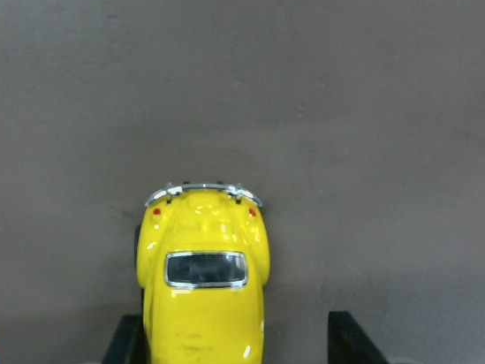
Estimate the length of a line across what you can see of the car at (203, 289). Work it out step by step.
Physical size ~ 4.0 cm
Edges: (141, 289), (262, 289)
Apparent size = 262 - 141 = 121 px
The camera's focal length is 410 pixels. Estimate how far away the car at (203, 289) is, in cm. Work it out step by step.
Distance from the camera = focal length * physical size / apparent size = 410 * 4.0 / 121 = 13.6 cm
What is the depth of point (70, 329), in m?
0.16
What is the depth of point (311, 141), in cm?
15.3
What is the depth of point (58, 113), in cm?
14.7
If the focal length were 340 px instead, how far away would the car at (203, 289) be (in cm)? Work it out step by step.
Distance from the camera = focal length * physical size / apparent size = 340 * 4.0 / 121 = 11.2 cm
